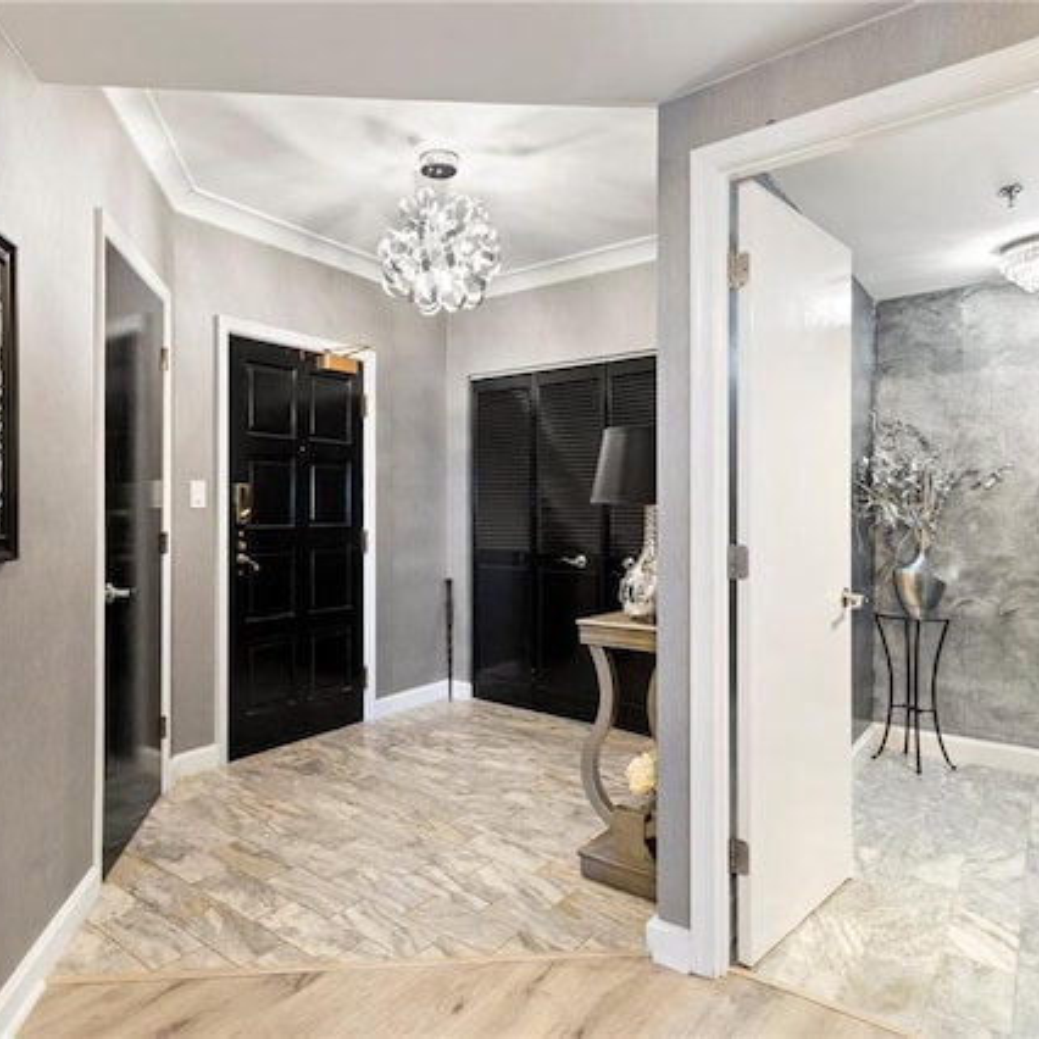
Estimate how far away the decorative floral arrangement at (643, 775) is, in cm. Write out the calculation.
Opposite edges: (642, 751), (643, 796)
True size ~ 14.2 cm
Size in the image = sqrt((643 - 642)**2 + (796 - 751)**2) = 45 px
Focal length ~ 780 px
Distance = focal length * true size / size in the image = 780 * 14.2 / 45 = 246.1 cm
